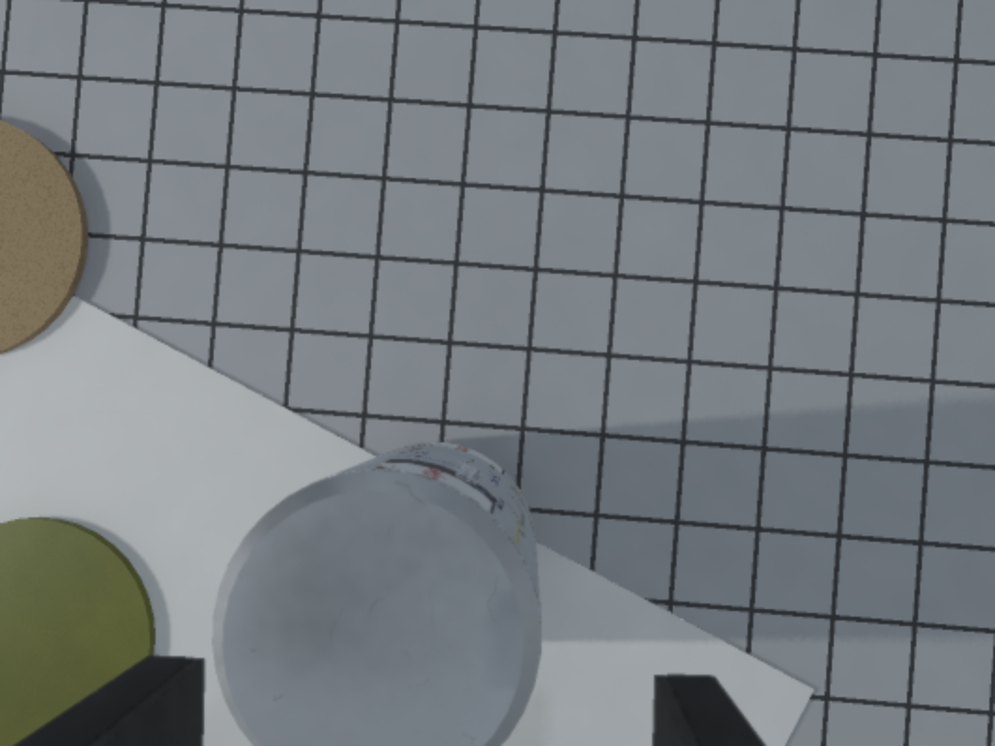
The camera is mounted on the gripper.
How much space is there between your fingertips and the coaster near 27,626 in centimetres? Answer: Approx. 21.7 centimeters
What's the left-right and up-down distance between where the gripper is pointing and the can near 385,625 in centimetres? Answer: Left: 1.4 centimeters, up: 0.6 centimeters
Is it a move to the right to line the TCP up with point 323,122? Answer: No
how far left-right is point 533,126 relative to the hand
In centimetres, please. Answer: Right: 1.9 centimeters
